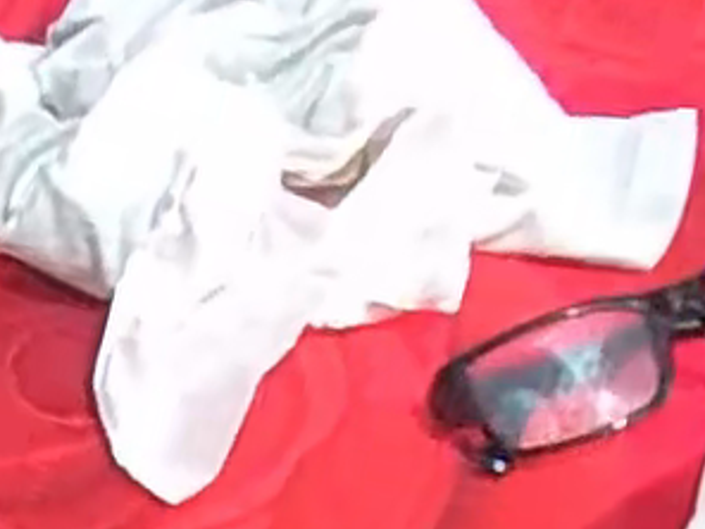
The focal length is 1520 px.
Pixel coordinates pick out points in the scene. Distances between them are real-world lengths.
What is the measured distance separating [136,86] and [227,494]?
0.164m

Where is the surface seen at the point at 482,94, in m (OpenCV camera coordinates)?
(0.040, -0.053, 0.485)

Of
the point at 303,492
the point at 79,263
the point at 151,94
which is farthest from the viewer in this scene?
the point at 151,94

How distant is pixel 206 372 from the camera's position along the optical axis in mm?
421

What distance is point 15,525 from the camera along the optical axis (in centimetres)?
39.2

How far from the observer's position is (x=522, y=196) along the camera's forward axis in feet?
1.578

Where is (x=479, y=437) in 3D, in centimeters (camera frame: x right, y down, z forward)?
(3.4, 4.7, 41.5)

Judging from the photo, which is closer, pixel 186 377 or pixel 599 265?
pixel 186 377

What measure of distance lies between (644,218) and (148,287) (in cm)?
16.3

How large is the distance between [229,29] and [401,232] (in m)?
0.110

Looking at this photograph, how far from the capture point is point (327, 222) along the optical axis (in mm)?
458

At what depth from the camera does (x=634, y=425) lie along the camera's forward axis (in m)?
0.412

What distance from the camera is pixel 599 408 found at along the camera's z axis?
16.32 inches

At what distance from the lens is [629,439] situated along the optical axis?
411 millimetres

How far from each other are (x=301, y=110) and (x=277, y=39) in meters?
0.036

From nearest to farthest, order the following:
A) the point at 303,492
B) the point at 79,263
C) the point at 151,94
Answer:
the point at 303,492 → the point at 79,263 → the point at 151,94

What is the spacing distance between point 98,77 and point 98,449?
16.0cm

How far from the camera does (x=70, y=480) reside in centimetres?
40.2

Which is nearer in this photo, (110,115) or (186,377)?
(186,377)

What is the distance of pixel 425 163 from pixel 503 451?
0.296 ft

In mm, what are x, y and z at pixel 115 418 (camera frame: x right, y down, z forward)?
(-65, 42, 413)

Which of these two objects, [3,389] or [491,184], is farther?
[491,184]

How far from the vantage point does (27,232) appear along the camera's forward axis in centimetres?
46.3
